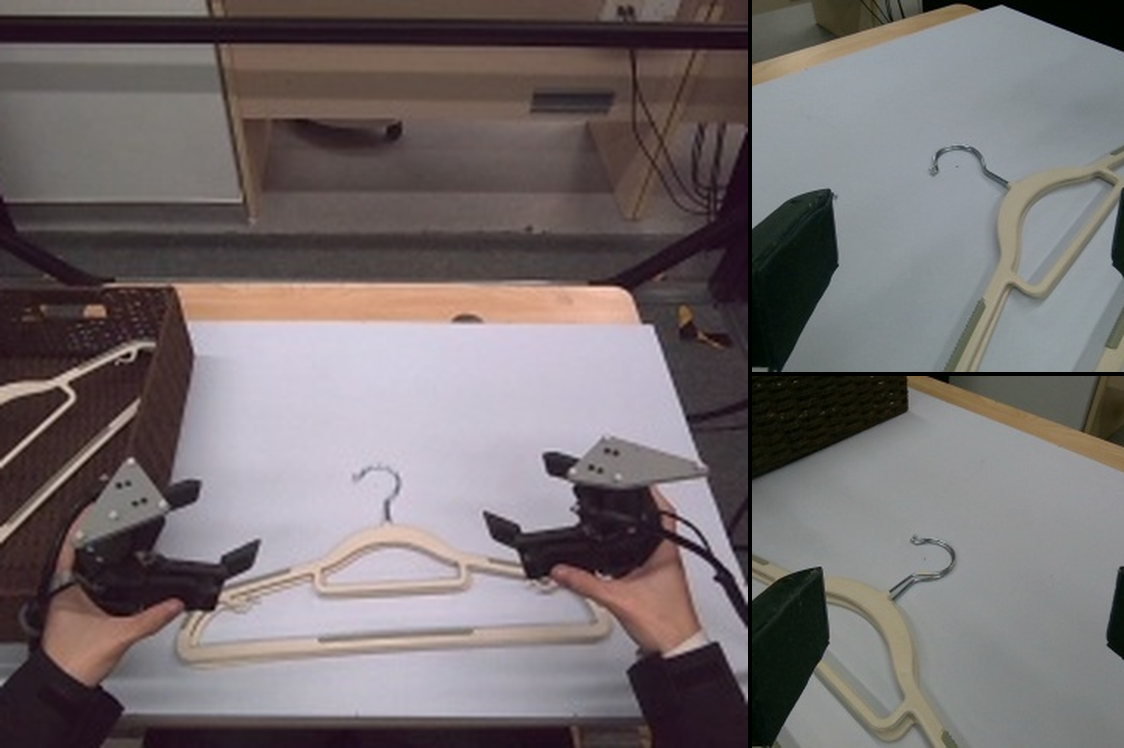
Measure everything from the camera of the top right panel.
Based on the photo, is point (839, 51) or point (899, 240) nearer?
point (899, 240)

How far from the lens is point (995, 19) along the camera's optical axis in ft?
1.884

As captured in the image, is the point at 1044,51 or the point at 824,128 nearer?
the point at 824,128

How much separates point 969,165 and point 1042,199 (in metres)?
0.073

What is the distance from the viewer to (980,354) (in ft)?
0.664

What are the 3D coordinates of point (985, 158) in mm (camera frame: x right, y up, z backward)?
(46, 26, -327)

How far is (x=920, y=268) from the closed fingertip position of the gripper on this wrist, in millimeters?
140

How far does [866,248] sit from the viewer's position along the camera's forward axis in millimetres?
251

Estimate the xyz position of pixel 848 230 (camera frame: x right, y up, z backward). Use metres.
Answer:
(-0.069, -0.034, -0.262)

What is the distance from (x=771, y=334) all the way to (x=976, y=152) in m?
0.279

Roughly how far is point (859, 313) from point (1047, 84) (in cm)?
35.6

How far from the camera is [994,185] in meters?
0.302

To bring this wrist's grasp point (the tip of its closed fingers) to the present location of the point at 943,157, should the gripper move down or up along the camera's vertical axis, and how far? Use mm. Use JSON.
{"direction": "up", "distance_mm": 35}

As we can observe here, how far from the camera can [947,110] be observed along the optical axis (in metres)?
0.379

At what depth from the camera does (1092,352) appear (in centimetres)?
20.6

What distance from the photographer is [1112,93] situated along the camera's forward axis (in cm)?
41.9

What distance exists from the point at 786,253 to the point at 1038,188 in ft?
0.834

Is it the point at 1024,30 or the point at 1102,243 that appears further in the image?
the point at 1024,30

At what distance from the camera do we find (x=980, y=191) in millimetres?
296

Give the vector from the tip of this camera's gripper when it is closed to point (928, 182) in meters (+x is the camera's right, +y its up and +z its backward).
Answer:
(-0.019, 0.011, -0.188)

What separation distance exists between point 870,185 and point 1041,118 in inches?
8.14

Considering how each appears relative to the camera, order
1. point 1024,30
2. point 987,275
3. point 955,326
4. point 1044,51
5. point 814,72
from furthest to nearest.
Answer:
point 1024,30, point 1044,51, point 814,72, point 987,275, point 955,326

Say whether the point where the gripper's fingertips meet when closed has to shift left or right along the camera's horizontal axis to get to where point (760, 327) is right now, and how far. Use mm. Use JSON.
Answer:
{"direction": "left", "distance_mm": 44}

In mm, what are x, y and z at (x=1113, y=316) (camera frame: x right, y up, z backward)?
(117, -87, -222)

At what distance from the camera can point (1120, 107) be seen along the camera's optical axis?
1.311 feet

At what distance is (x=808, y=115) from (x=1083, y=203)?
0.952 feet

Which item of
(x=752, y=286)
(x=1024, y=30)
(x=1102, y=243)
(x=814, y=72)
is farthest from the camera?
(x=1024, y=30)
